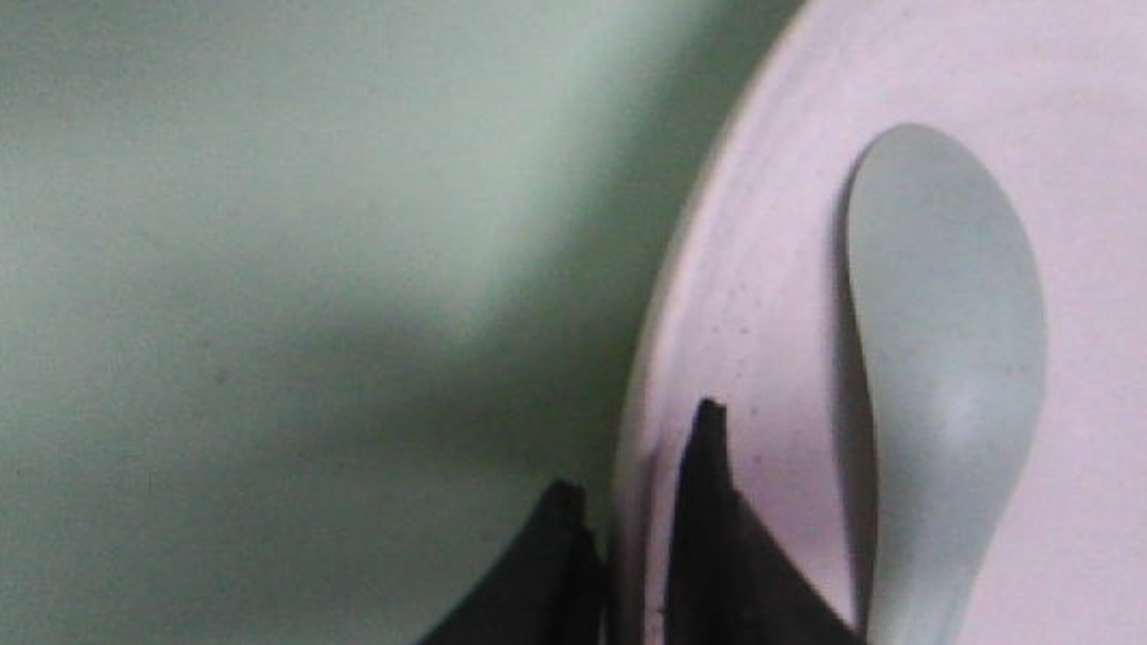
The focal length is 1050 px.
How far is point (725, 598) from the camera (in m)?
0.097
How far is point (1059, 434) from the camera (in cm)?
18.6
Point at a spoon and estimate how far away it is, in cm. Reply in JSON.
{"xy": [943, 264], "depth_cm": 16.8}
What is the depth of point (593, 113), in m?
0.153
